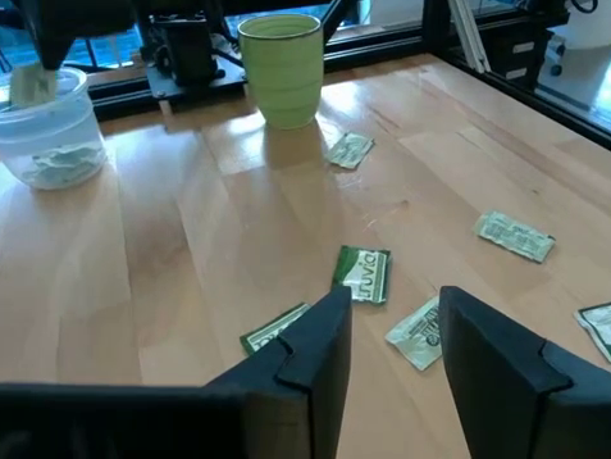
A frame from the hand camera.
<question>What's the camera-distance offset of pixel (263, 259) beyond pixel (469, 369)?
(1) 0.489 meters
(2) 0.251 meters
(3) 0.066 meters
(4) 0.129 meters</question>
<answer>2</answer>
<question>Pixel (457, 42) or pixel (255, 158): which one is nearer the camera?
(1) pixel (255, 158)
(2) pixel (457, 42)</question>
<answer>1</answer>
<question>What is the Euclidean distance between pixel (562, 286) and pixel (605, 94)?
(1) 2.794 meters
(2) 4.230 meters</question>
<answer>1</answer>
